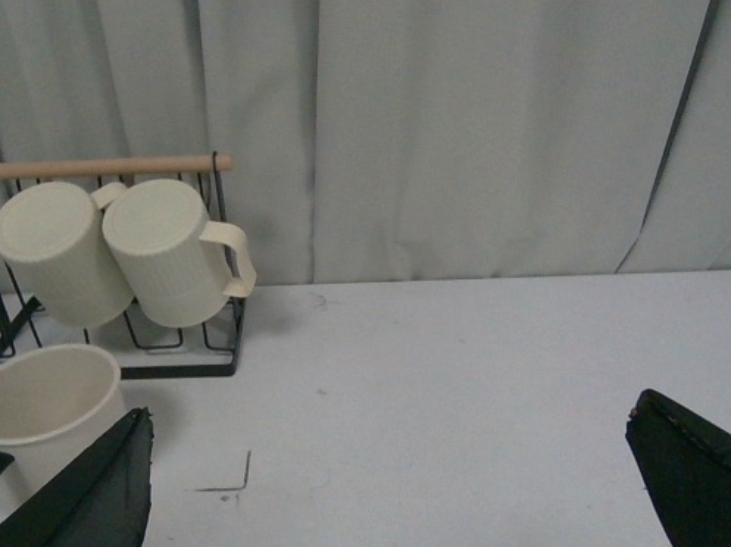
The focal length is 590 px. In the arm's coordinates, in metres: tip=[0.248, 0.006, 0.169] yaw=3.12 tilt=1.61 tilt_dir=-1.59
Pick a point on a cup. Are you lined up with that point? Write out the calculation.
Cup: pixel (40, 412)
Where the gripper would land if lowered vertically: below the picture
Offset right in the picture ≈ -0.216 m
Offset up in the picture ≈ 0.246 m
Picture right, in the arm's axes = (cos(yaw), sin(yaw)) = (cos(3.12), sin(3.12)) = (-1.000, 0.022)
Picture up, in the arm's axes = (-sin(yaw), cos(yaw)) = (-0.022, -1.000)
Move = offset right × picture right + offset up × picture up = -0.216 × (-1.000, 0.022) + 0.246 × (-0.022, -1.000) = (0.211, -0.251) m
New position = tip + move = (0.248, 0.006) + (0.211, -0.251) = (0.459, -0.245) m
Length of the move = √(0.211² + (-0.251)²) = 0.328 m
Lined up (within 0.02 m)? 0.328 ≥ 0.02, so no
